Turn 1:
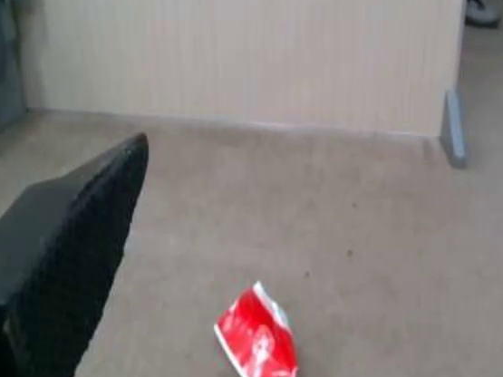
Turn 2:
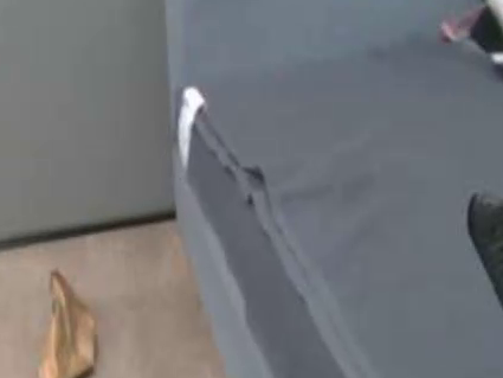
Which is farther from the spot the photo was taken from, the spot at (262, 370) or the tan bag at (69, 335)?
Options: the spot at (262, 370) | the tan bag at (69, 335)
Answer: the tan bag at (69, 335)
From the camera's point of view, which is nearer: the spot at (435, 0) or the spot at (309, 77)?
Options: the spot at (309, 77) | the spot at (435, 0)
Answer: the spot at (309, 77)
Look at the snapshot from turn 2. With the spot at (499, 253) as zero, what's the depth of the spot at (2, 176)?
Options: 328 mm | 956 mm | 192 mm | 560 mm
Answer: 956 mm
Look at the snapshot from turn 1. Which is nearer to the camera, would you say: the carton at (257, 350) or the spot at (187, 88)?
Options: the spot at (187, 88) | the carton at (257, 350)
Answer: the carton at (257, 350)
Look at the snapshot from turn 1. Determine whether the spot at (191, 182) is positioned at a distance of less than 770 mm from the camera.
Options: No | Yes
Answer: No
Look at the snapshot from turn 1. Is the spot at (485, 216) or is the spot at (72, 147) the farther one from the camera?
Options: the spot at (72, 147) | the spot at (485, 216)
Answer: the spot at (72, 147)
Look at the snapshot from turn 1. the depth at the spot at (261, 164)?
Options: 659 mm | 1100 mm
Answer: 1100 mm
